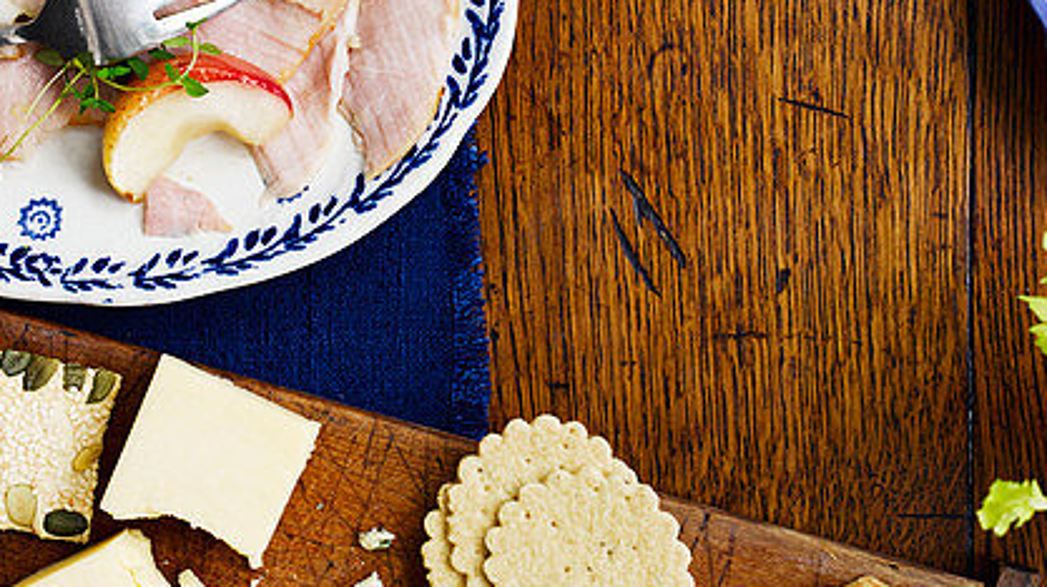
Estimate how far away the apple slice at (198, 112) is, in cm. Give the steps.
Endpoints: (105, 175), (287, 93)
Physical span ≈ 5.8 cm
Span in the image = √((287 - 105)² + (175 - 93)²) = 200 px
Focal length ≈ 3690 px
Distance from the camera = focal length × physical span / span in the image = 3690 × 5.8 / 200 = 107.0 cm
